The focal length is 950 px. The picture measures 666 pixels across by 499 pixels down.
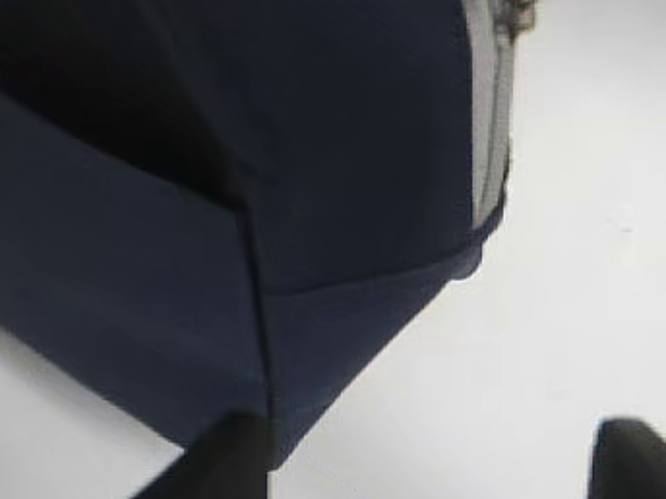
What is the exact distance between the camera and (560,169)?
0.446 m

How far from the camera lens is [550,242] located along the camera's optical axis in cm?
43.1

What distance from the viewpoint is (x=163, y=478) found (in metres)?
0.099

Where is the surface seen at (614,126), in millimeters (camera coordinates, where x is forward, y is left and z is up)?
(462, -139, 61)

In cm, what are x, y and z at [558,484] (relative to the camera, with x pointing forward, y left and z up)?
(38.8, -9.3, -9.8)

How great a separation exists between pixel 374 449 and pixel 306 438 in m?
0.028

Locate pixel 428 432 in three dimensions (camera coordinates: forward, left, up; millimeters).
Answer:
(386, -39, -75)

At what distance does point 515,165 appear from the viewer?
17.41 inches

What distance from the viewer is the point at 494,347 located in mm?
406

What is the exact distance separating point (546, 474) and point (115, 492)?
171 mm

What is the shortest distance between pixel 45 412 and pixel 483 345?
176 millimetres

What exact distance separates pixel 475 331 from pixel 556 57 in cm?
15.5

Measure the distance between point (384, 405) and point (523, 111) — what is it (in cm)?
16.4

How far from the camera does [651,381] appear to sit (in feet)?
1.357

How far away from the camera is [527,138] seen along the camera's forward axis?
44.9 cm

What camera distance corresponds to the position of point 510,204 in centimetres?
43.4

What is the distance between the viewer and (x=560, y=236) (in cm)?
43.3
